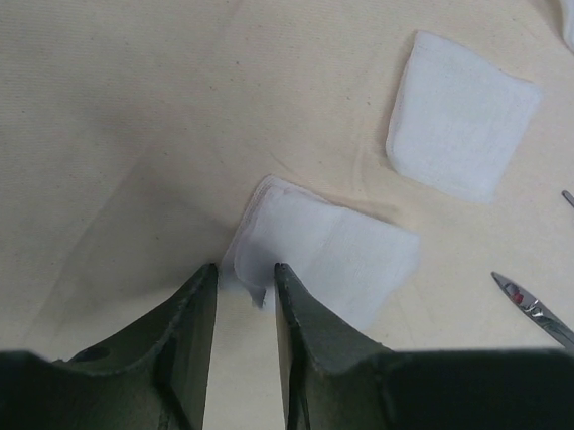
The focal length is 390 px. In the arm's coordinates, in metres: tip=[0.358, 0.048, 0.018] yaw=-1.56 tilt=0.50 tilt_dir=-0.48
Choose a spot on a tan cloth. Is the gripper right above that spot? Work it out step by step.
Tan cloth: pixel (124, 96)
Spot straight below the gripper: (245, 266)
Offset right in the picture ≈ -0.035 m
Offset up in the picture ≈ 0.064 m
Picture right, in the arm's axes = (cos(yaw), sin(yaw)) = (cos(-1.56), sin(-1.56)) = (0.011, -1.000)
Picture up, in the arm's axes = (-sin(yaw), cos(yaw)) = (1.000, 0.011)
Move = offset right · picture right + offset up · picture up = -0.035 · (0.011, -1.000) + 0.064 · (1.000, 0.011) = (0.064, 0.036) m
Target = tip + move = (0.358, 0.048) + (0.064, 0.036) = (0.422, 0.084) m
Distance to move = √(0.064² + 0.036²) = 0.073 m
Lined up (within 0.02 m)? 0.073 ≥ 0.02, so no
